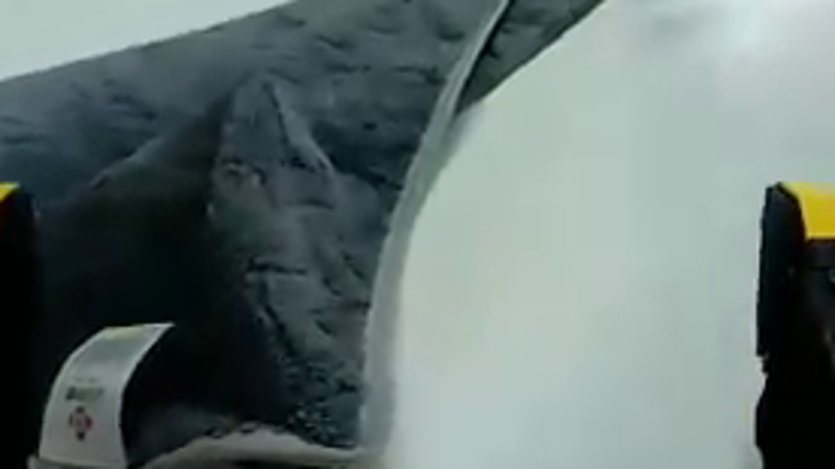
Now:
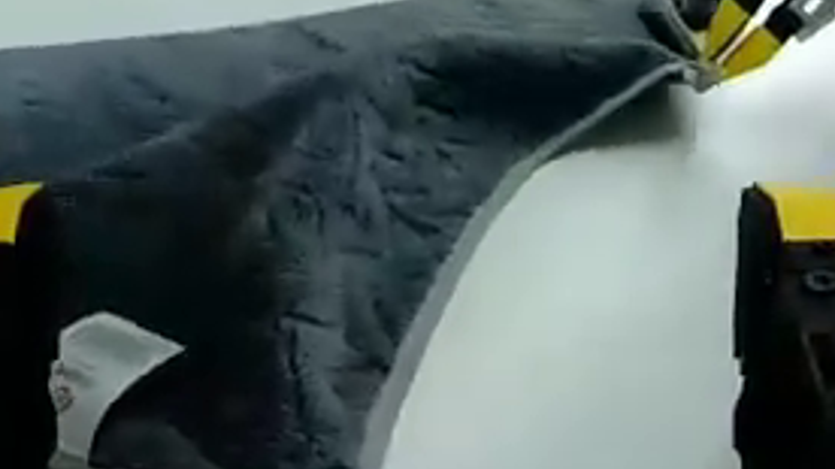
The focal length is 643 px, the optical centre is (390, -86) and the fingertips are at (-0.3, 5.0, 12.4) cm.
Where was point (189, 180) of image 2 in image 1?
[155, 181]
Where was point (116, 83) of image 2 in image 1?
[96, 105]
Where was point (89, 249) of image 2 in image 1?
[68, 261]
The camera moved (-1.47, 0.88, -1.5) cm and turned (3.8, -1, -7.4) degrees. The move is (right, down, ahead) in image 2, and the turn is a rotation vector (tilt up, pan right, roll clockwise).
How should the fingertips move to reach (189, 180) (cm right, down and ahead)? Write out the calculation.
In image 1: (155, 181)
Lens distortion: too large to triangulate
Estimated depth ≈ 21.5 cm
Right of the camera ≈ -7.5 cm
Down from the camera ≈ 9.8 cm
From the fingertips = (right, down, depth) − fingertips = (-7.5, 9.8, 21.5) − (-0.3, 5.0, 12.4) = (-7.2, 4.8, 9.1) cm
Would the fingertips close on that exact spot? no
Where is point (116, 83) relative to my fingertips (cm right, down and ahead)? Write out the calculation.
In image 1: (96, 105)
Lens distortion: too large to triangulate
Estimated depth ≈ 29.5 cm
Right of the camera ≈ -13.8 cm
Down from the camera ≈ 8.5 cm
From the fingertips = (right, down, depth) − fingertips = (-13.8, 8.5, 29.5) − (-0.3, 5.0, 12.4) = (-13.5, 3.5, 17.1) cm
Would the fingertips close on that exact spot? no
